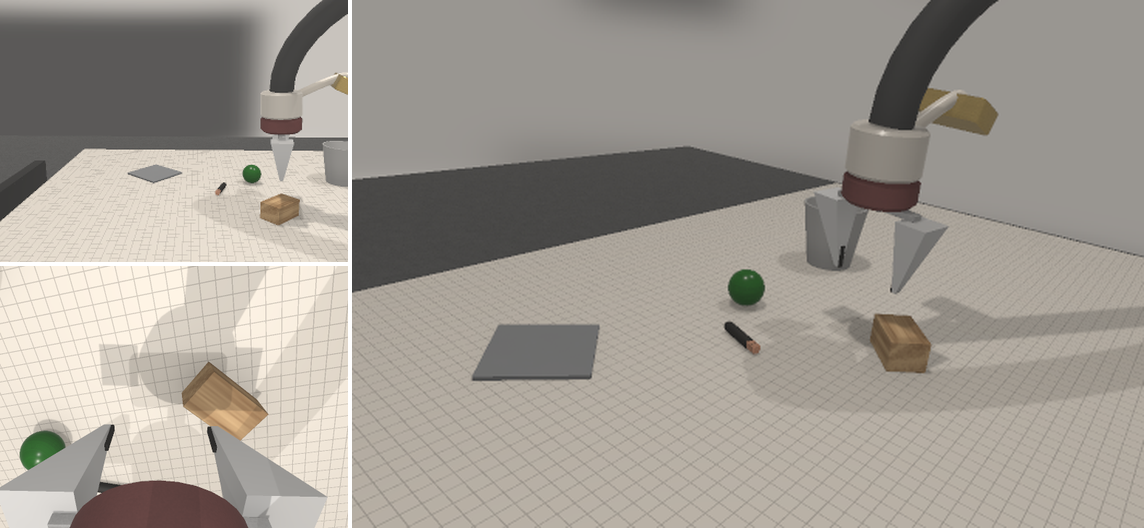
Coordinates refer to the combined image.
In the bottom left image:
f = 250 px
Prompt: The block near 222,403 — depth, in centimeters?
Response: 20 centimeters.

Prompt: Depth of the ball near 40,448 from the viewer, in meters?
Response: 0.21 meters.

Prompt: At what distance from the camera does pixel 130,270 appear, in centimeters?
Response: 18 centimeters.

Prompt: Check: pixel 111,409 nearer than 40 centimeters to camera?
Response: Yes.

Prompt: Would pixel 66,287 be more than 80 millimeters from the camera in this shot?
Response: Yes.

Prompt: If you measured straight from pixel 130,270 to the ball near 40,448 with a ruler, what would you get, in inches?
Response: 6 inches.

